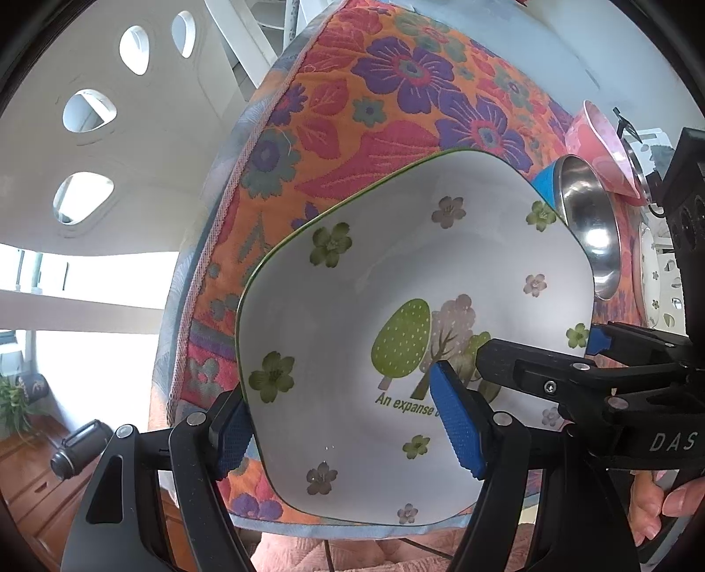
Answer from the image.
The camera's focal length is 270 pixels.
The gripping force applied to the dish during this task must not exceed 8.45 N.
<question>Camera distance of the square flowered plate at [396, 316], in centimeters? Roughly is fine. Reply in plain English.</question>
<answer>The square flowered plate at [396, 316] is at a depth of 12 centimetres.</answer>
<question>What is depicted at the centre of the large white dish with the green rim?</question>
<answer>Stylised trees are depicted at the centre of the dish, with printed text below them.</answer>
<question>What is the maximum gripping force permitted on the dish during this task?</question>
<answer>The maximum permitted gripping force is 8.45 N.</answer>
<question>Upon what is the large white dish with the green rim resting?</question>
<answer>The dish is resting on a colourful cloth that covers the table.</answer>
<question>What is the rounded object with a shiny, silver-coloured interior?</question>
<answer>The object is a metal bowl.</answer>
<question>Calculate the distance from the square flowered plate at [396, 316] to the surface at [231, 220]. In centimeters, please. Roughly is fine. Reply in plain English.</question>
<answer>The real-world distance between the square flowered plate at [396, 316] and the surface at [231, 220] is approximately 11 centimetres.</answer>
